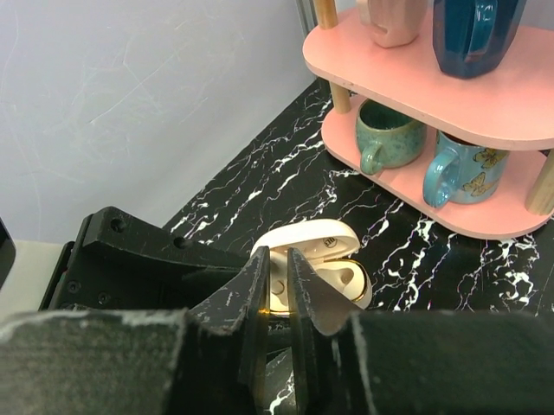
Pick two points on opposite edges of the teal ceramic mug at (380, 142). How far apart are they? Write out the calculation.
Actual span ~ 9.9 cm
Edges: (355, 131), (416, 158)
Apparent span = sqrt((416 - 355)**2 + (158 - 131)**2) = 67 px
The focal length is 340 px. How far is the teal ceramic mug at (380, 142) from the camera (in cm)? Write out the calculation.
Depth = focal length * actual span / apparent span = 340 * 9.9 / 67 = 50.2 cm
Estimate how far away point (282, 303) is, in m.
0.165
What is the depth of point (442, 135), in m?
0.402
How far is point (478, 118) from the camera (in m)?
0.335
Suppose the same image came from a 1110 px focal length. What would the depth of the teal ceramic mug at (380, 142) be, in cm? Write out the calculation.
Depth = focal length * actual span / apparent span = 1110 * 9.9 / 67 = 164.0 cm
